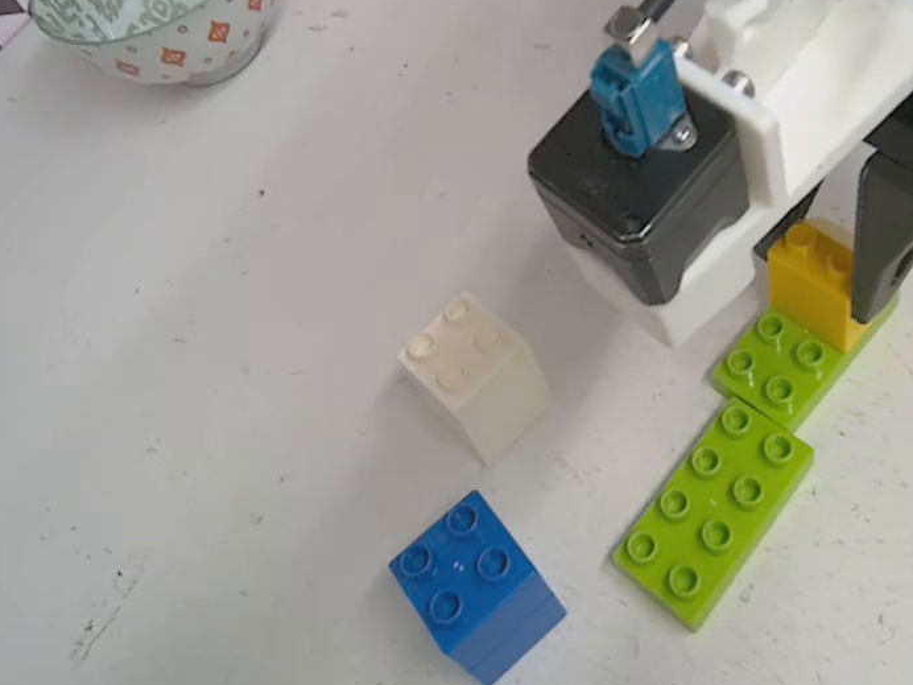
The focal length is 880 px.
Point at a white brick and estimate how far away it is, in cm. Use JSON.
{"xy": [474, 374], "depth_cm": 27.4}
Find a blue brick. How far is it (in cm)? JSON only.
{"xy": [478, 585], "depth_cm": 23.8}
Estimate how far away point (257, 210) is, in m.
0.379
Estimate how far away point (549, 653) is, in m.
0.260
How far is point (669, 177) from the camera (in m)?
0.174
